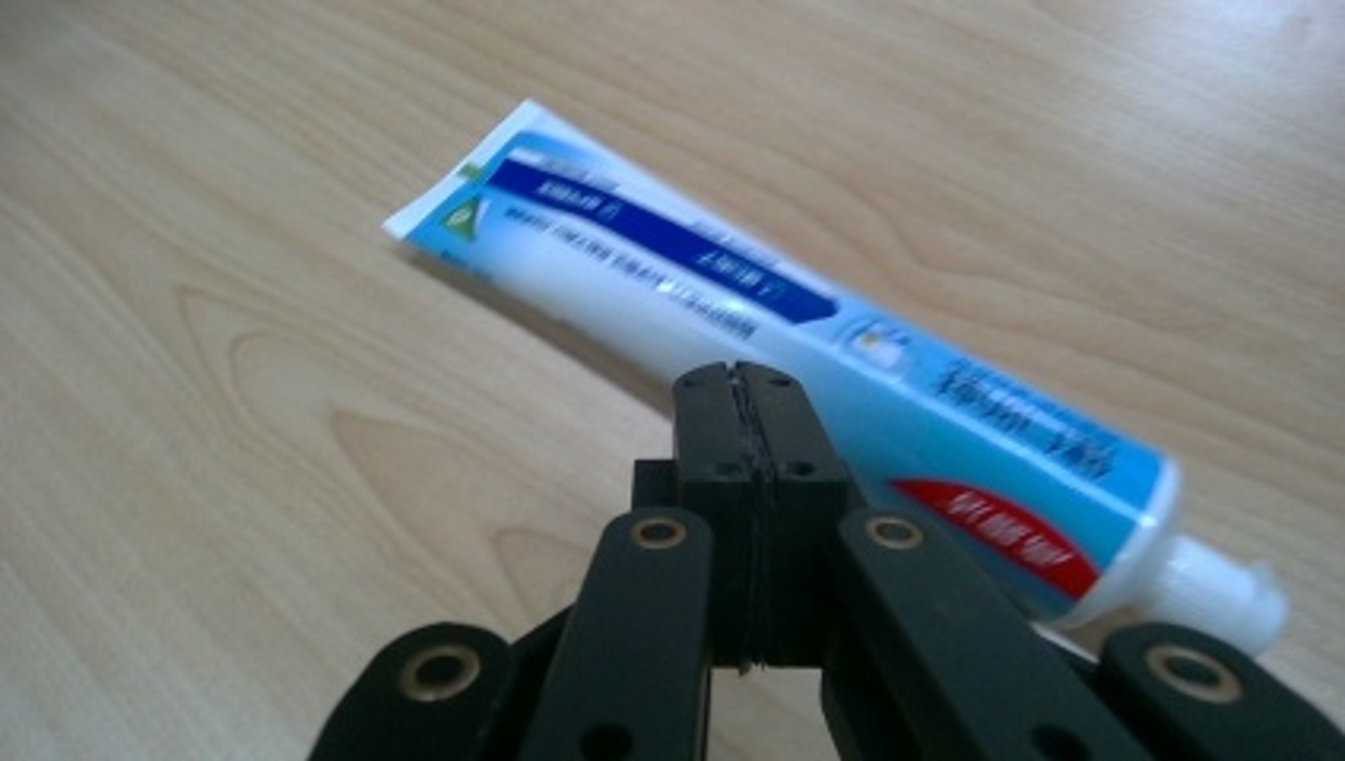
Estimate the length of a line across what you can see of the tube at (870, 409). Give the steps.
True size ≈ 21.8 cm
Edge pixels: (449, 174), (1277, 637)
Size in pixels = √((1277 - 449)² + (637 - 174)²) = 949 px
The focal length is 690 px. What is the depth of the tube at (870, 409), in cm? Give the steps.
Distance = focal length · true size / size in pixels = 690 · 21.8 / 949 = 15.9 cm
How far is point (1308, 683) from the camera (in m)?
0.135
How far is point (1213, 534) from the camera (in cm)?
14.8
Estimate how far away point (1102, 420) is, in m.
0.161
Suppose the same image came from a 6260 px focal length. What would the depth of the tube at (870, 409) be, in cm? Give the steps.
Distance = focal length · true size / size in pixels = 6260 · 21.8 / 949 = 143.8 cm
